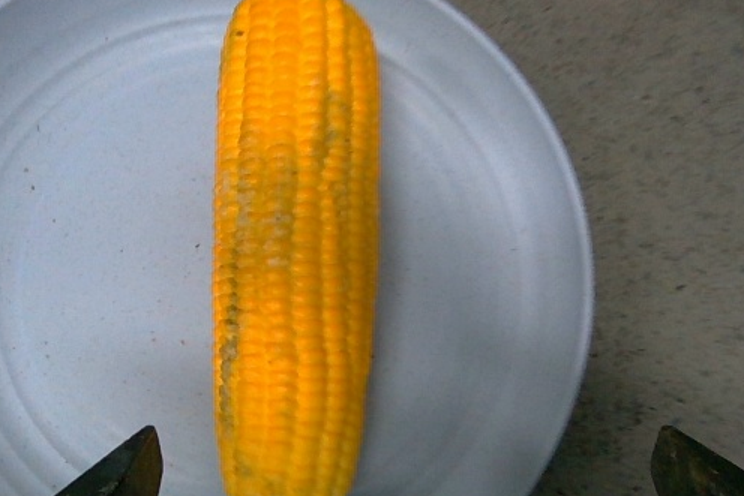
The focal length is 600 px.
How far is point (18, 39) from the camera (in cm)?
18.7
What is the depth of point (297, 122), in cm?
15.6
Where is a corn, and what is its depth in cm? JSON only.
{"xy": [297, 114], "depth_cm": 15.6}
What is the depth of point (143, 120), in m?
0.20
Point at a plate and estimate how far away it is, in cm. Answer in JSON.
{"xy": [41, 159], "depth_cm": 19.9}
